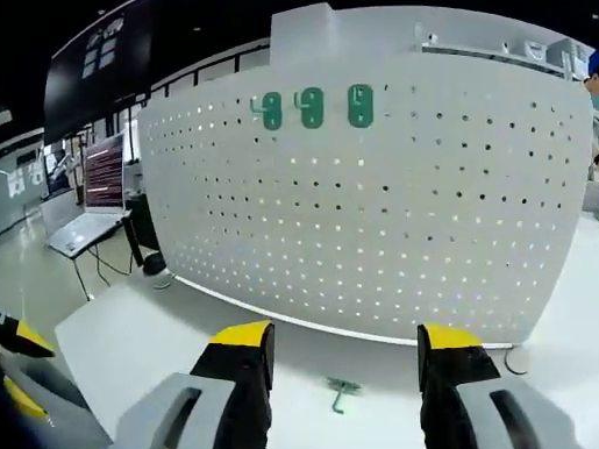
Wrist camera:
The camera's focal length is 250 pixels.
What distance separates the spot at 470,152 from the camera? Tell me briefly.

7.2 in, roughly.

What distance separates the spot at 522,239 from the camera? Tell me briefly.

7.3 in, roughly.

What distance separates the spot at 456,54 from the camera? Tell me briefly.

57.3 in, roughly.

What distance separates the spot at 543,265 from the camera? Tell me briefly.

7.0 in, roughly.

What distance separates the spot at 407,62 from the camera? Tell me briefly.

7.0 in, roughly.

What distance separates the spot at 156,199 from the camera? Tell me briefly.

17.1 in, roughly.

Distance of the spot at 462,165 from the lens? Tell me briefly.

Looks like 7.6 in.

